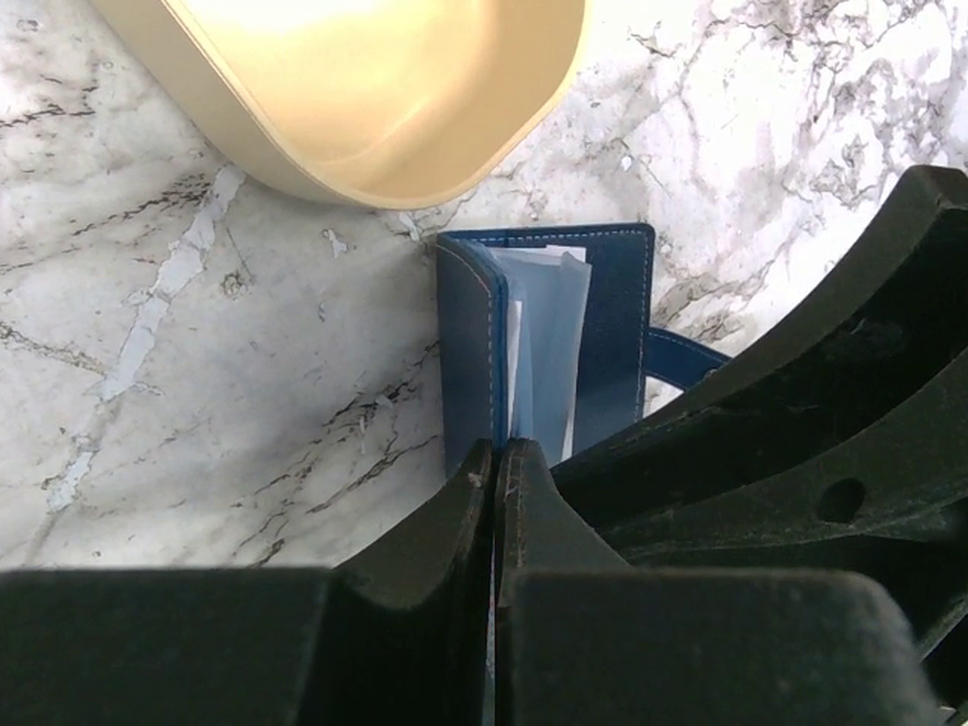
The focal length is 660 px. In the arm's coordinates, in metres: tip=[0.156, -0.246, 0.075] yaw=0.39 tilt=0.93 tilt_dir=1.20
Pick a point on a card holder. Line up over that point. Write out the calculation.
Card holder: pixel (628, 351)
Spot straight below the gripper: (354, 391)
Error right in the picture ≈ 0.101 m
Error up in the picture ≈ 0.001 m
Picture right, in the arm's axes = (cos(yaw), sin(yaw)) = (cos(0.39), sin(0.39)) = (0.925, 0.380)
Picture up, in the arm's axes = (-sin(yaw), cos(yaw)) = (-0.380, 0.925)
Move = error right × picture right + error up × picture up = 0.101 × (0.925, 0.380) + 0.001 × (-0.380, 0.925) = (0.093, 0.039) m
New position = tip + move = (0.156, -0.246) + (0.093, 0.039) = (0.249, -0.207) m
Length of the move = √(0.093² + 0.039²) = 0.101 m
Lined up before the move (within 0.02 m)? 0.101 ≥ 0.02, so no
